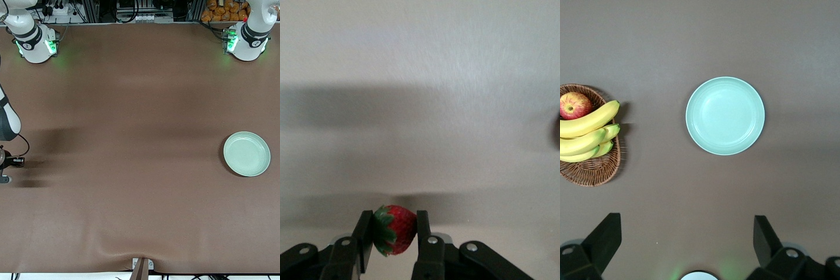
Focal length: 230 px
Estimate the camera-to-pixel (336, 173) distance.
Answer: Maybe 168 mm.
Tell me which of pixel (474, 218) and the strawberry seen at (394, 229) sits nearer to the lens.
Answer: Pretty sure it's the strawberry seen at (394, 229).
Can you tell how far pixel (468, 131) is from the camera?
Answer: 166 mm.
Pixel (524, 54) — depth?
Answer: Around 156 mm.
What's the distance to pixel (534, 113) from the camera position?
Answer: Roughly 166 mm from the viewpoint.
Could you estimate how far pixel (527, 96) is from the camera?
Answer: Maybe 163 mm.
